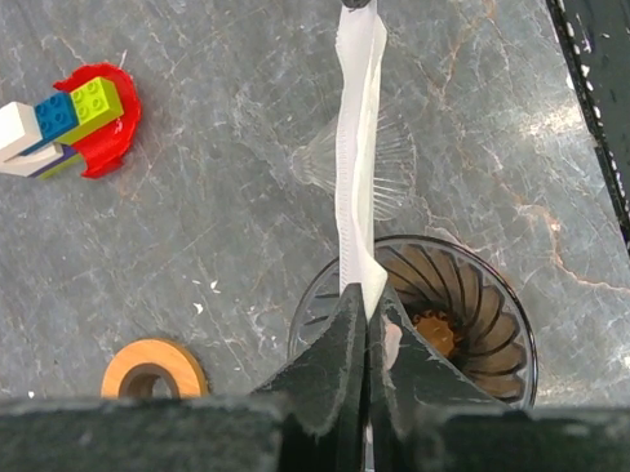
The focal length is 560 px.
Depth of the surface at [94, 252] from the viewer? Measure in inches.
Estimated at 21.7 inches.
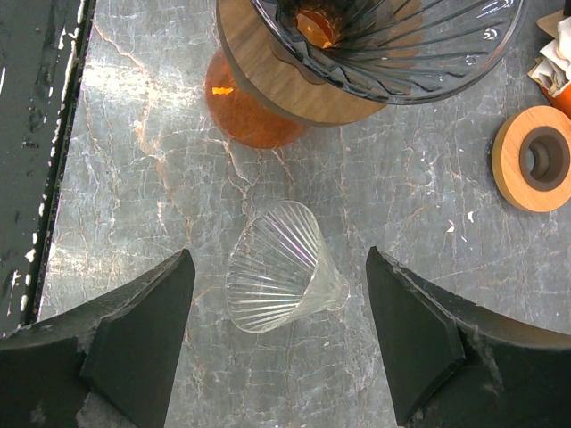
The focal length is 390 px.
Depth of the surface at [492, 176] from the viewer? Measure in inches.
Estimated at 14.8 inches.
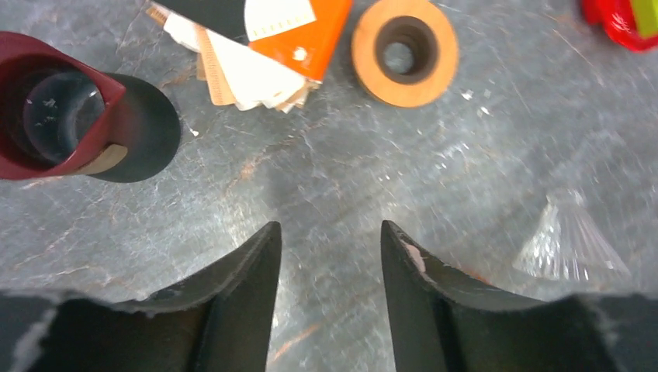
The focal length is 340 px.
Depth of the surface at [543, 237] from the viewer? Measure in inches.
Estimated at 14.5 inches.
